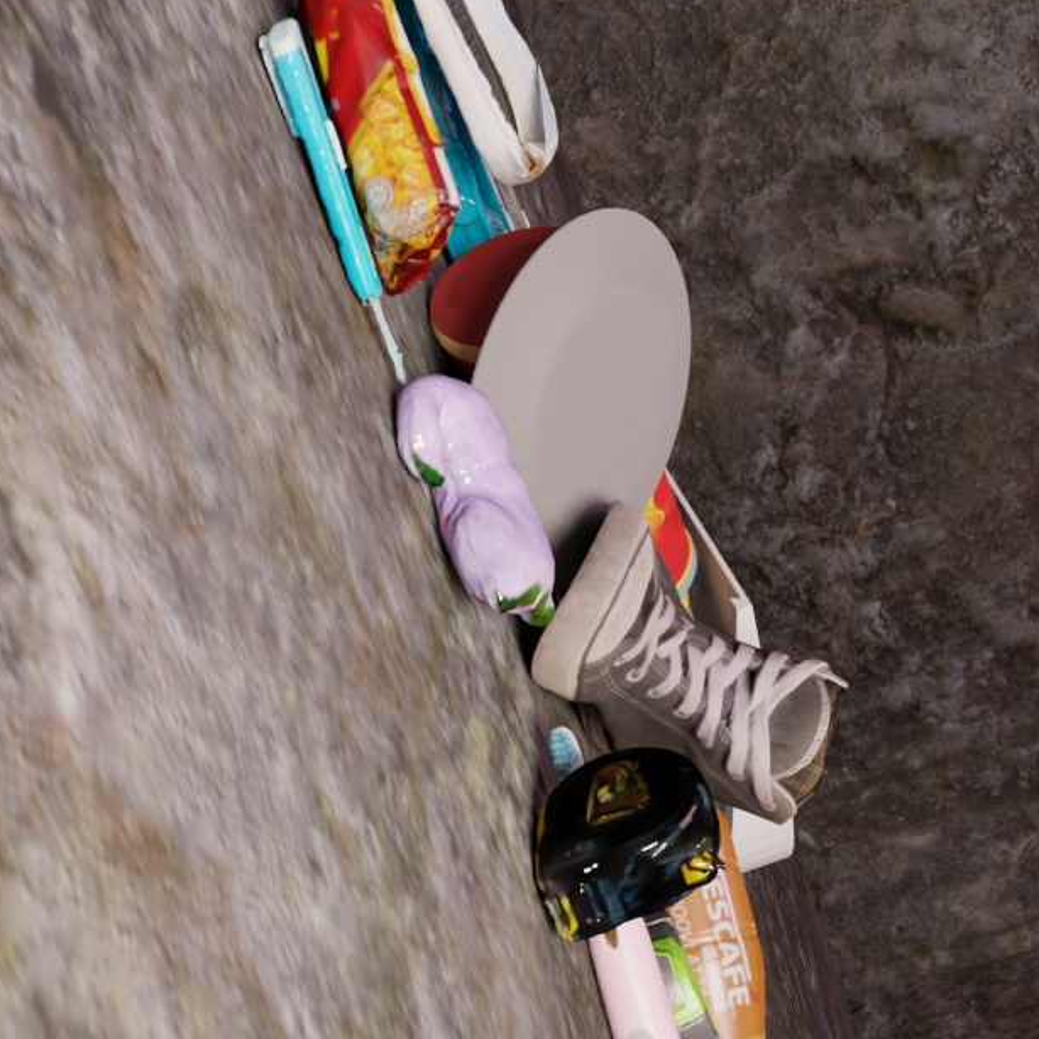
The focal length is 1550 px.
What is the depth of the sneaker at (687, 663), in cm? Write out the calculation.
Edges: (571, 582), (822, 776)
Real size across the line of sight: about 14.9 cm
Size in pixels = sqrt((822 - 571)^2 + (776 - 582)^2) = 317 px
Depth = focal length * real size / size in pixels = 1550 * 14.9 / 317 = 72.9 cm
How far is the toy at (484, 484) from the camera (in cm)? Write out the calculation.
Edges: (424, 376), (538, 627)
Real size across the line of sight: about 10.5 cm
Size in pixels = sqrt((538 - 424)^2 + (627 - 376)^2) = 276 px
Depth = focal length * real size / size in pixels = 1550 * 10.5 / 276 = 59.0 cm
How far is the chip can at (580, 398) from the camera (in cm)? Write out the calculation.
Edges: (561, 226), (561, 591)
Real size across the line of sight: about 18.6 cm
Size in pixels = 591 - 226 = 365 px
Depth = focal length * real size / size in pixels = 1550 * 18.6 / 365 = 79.0 cm
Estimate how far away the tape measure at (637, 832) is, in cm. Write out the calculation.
Edges: (614, 752), (614, 929)
Real size across the line of sight: about 6.8 cm
Size in pixels = 929 - 752 = 177 px
Depth = focal length * real size / size in pixels = 1550 * 6.8 / 177 = 59.5 cm
